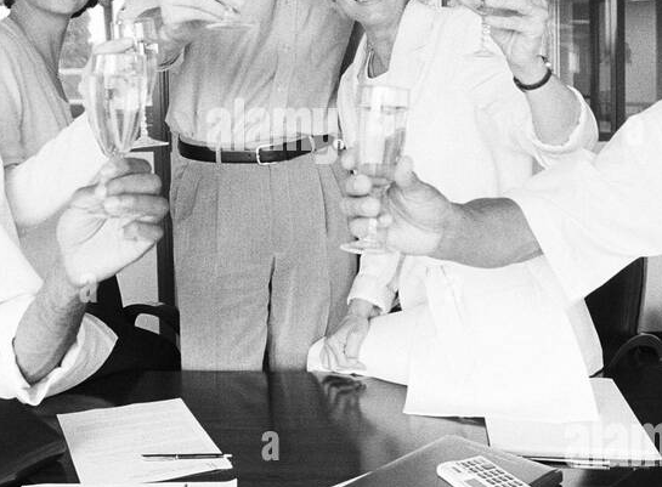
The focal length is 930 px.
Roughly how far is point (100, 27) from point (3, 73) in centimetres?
405

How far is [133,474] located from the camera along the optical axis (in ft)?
4.71

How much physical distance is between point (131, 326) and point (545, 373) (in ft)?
5.11

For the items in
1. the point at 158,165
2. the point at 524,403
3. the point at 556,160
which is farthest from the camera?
the point at 158,165

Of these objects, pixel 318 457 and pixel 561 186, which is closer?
pixel 318 457

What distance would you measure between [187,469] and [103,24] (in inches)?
210

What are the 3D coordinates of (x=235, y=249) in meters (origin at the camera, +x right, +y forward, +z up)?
(-0.28, 2.67, -0.02)

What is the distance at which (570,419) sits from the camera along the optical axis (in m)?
1.69

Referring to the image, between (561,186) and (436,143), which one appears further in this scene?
(436,143)

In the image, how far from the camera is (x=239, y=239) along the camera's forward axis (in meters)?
2.66

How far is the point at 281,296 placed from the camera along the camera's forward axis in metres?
2.71

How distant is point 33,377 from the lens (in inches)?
66.2

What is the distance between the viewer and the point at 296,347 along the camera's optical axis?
2.73 meters

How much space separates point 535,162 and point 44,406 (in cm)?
133

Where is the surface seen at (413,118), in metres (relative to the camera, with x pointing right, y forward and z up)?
(0.20, 2.27, 0.31)

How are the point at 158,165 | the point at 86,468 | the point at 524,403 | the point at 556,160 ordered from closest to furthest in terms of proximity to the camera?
the point at 86,468, the point at 524,403, the point at 556,160, the point at 158,165

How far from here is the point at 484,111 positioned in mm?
2300

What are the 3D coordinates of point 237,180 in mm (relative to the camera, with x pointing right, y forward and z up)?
(-271, 2656, 183)

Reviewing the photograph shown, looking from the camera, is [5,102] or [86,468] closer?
[86,468]

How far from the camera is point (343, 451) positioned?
1.55 m

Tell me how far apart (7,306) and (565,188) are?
1.08 meters

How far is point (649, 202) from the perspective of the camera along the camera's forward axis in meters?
1.77

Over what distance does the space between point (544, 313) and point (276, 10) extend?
1277 mm
